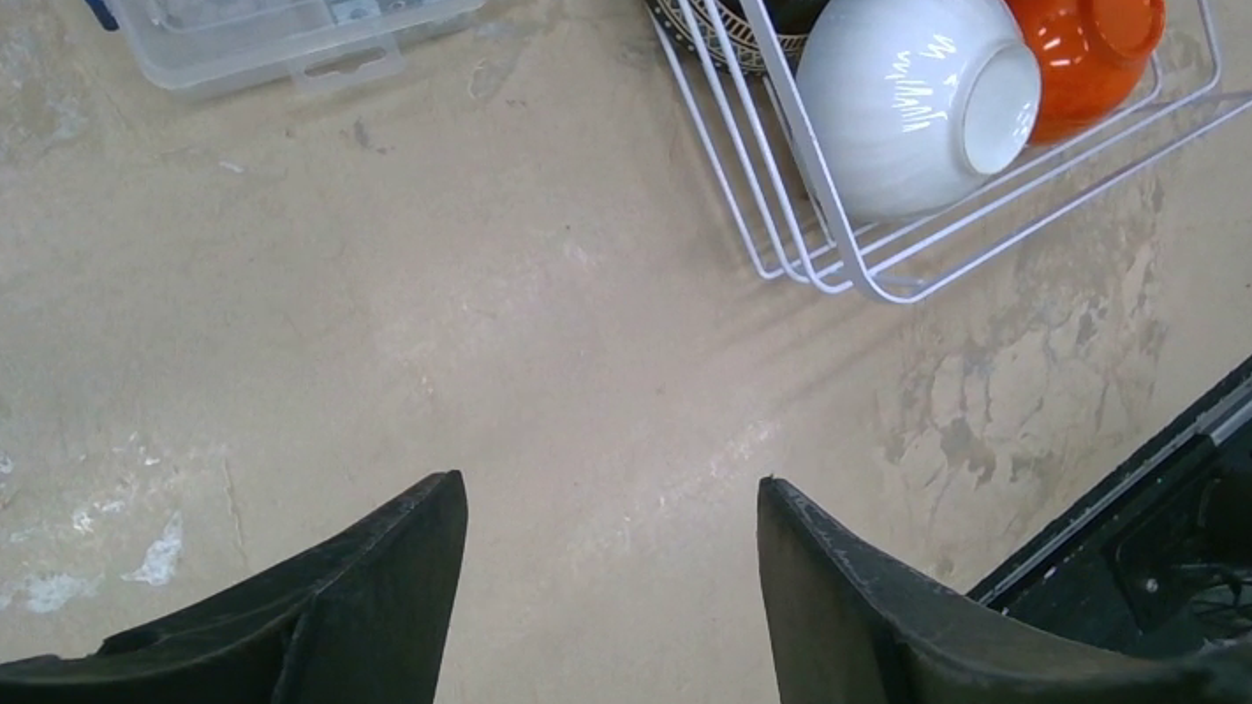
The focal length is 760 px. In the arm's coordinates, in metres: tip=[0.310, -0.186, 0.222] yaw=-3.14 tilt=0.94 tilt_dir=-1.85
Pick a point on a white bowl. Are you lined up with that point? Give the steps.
White bowl: pixel (920, 78)
Where the gripper would land if lowered straight down: (462, 435)
Offset right in the image ≈ 0.163 m
Offset up in the image ≈ 0.148 m
Image right, in the arm's axes = (cos(yaw), sin(yaw)) = (cos(-3.14), sin(-3.14)) = (-1.000, -0.002)
Image up, in the arm's axes = (-sin(yaw), cos(yaw)) = (0.002, -1.000)
Move = offset right × image right + offset up × image up = 0.163 × (-1.000, -0.002) + 0.148 × (0.002, -1.000) = (-0.163, -0.148) m
Goal = tip + move = (0.310, -0.186) + (-0.163, -0.148) = (0.147, -0.334) m
Distance to move = √((-0.163)² + (-0.148)²) = 0.220 m
Lined up (within 0.02 m)? 0.220 ≥ 0.02, so no
